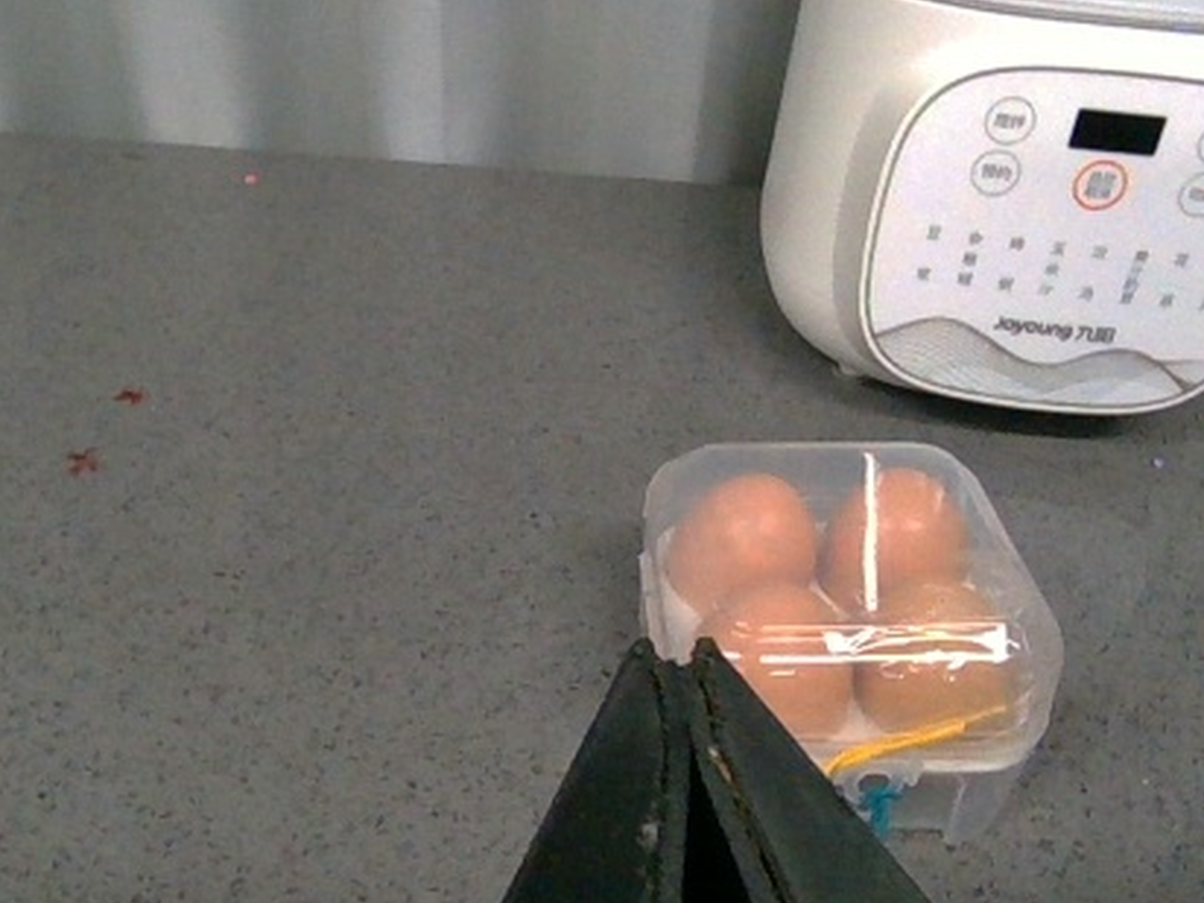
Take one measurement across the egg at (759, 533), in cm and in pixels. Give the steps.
True size: about 4.3 cm
Endpoints: (668, 558), (815, 518)
Size in pixels = sqrt((815 - 668)^2 + (558 - 518)^2) = 152 px
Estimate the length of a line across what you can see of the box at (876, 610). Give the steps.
True size: about 11.9 cm
Endpoints: (684, 457), (1038, 739)
Size in pixels = sqrt((1038 - 684)^2 + (739 - 457)^2) = 453 px
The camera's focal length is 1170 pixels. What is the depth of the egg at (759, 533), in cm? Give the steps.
Depth = focal length * true size / size in pixels = 1170 * 4.3 / 152 = 33.1 cm
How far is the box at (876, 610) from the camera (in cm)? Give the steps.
Depth = focal length * true size / size in pixels = 1170 * 11.9 / 453 = 30.7 cm
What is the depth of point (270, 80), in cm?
69.5
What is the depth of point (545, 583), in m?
0.382
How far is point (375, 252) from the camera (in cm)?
60.6
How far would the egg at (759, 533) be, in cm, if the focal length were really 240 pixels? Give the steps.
Depth = focal length * true size / size in pixels = 240 * 4.3 / 152 = 6.8 cm
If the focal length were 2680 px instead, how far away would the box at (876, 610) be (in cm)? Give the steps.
Depth = focal length * true size / size in pixels = 2680 * 11.9 / 453 = 70.4 cm
